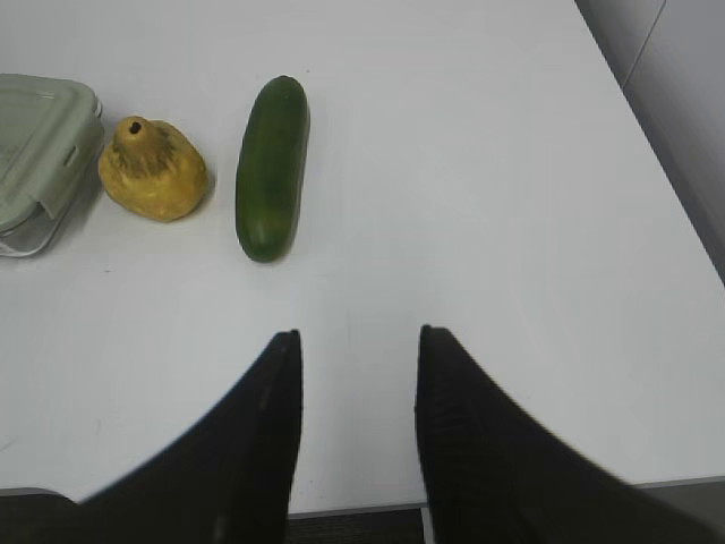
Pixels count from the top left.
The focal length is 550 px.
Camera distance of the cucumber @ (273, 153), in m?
Approximately 0.401m
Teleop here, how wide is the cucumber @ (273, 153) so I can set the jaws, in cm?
Approximately 4.9cm
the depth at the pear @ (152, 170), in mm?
Approximately 365mm
